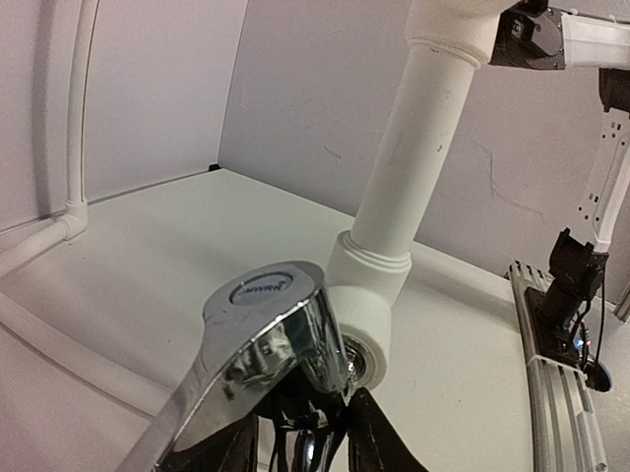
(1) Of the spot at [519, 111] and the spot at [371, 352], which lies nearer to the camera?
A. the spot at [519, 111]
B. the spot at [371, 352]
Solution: B
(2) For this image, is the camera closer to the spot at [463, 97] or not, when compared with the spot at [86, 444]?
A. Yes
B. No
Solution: A
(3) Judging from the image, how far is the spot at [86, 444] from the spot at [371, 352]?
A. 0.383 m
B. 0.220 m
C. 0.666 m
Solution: B
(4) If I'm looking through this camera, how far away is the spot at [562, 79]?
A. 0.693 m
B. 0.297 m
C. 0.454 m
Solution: C
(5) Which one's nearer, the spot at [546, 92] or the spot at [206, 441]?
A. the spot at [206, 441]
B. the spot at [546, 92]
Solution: A
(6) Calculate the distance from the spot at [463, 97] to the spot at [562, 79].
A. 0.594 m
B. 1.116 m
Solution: A
